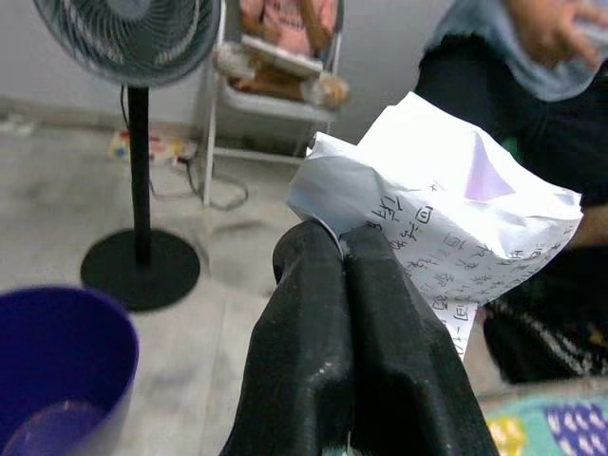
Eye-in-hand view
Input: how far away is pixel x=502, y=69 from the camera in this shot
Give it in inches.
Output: 30.7 in
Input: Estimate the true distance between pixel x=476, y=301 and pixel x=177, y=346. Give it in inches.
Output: 34.5 in
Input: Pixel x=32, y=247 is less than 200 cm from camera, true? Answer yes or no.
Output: yes
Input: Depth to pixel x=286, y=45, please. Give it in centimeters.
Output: 114.4 cm
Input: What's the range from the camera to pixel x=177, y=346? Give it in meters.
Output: 0.882 m
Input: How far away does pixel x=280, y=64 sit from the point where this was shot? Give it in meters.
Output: 1.105 m
